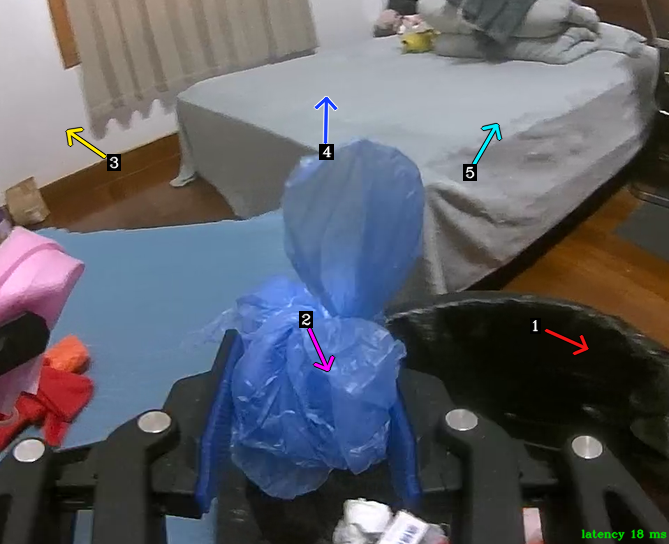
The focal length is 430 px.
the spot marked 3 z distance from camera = 2126 mm
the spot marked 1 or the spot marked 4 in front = the spot marked 1
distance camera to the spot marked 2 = 92 mm
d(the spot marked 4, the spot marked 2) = 1315 mm
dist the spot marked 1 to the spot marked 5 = 720 mm
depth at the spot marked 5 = 894 mm
